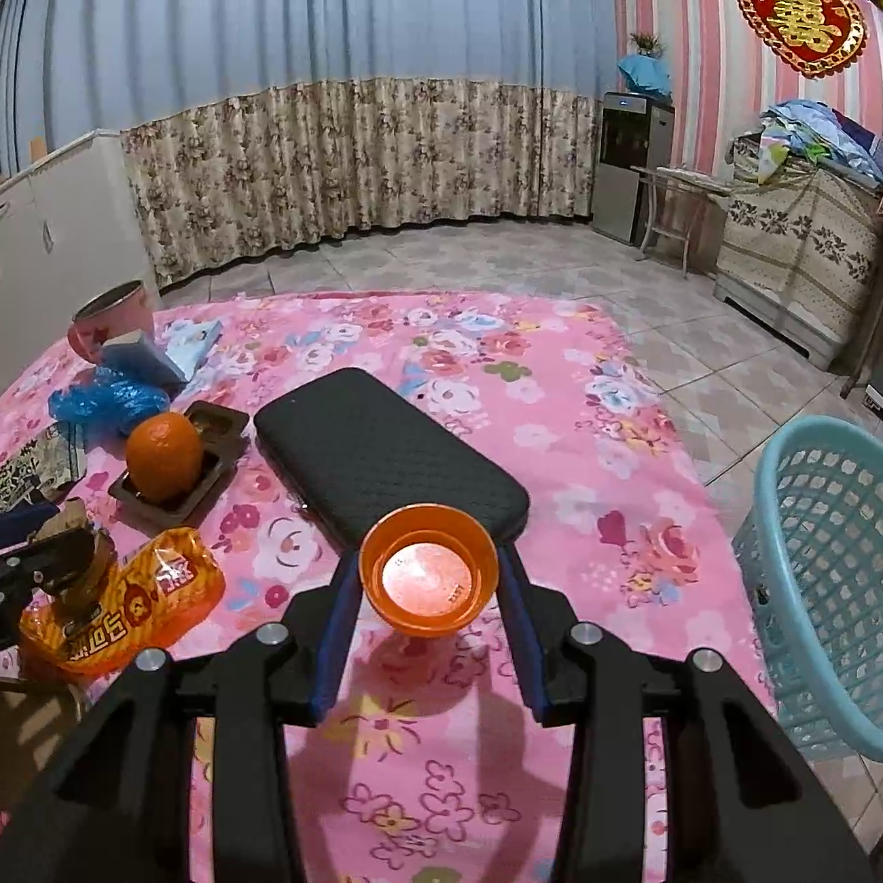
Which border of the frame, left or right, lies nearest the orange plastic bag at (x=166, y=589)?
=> Left
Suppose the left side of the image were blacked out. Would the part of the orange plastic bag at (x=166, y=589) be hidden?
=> Yes
